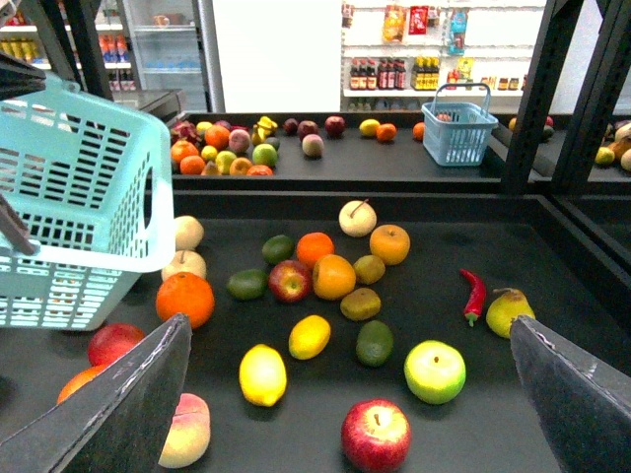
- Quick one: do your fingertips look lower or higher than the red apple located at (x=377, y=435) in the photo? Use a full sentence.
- In the photo, the fingertips appear higher than the red apple located at (x=377, y=435).
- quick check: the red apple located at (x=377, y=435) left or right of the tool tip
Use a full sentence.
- For alignment with the red apple located at (x=377, y=435), the direction of travel is right.
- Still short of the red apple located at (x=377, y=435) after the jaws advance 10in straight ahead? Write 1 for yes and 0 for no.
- 0
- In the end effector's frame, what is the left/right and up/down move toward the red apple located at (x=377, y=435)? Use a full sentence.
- The sideways and vertical offset from the gripper's axis to the red apple located at (x=377, y=435) is 2.5in to the right and 13.8in down.
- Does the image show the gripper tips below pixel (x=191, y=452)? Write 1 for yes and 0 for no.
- 0.
